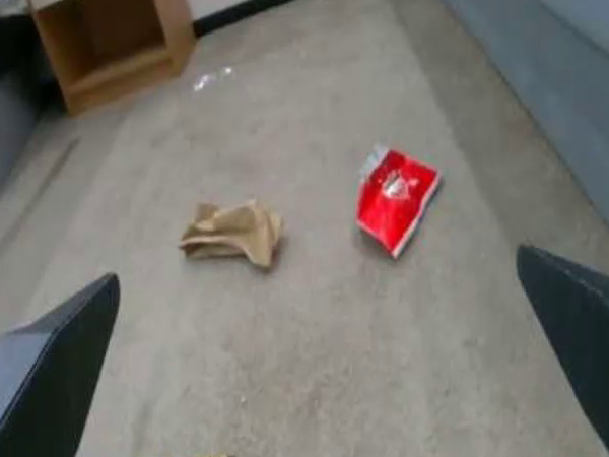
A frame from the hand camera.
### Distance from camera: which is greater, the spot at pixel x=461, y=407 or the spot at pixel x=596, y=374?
the spot at pixel x=461, y=407

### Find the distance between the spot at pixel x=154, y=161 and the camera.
117.4 centimetres

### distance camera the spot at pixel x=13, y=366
8.6 centimetres

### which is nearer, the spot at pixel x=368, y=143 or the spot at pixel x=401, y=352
the spot at pixel x=401, y=352

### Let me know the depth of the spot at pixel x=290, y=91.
122.9 centimetres

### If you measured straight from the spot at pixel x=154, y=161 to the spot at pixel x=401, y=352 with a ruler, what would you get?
78.9 centimetres

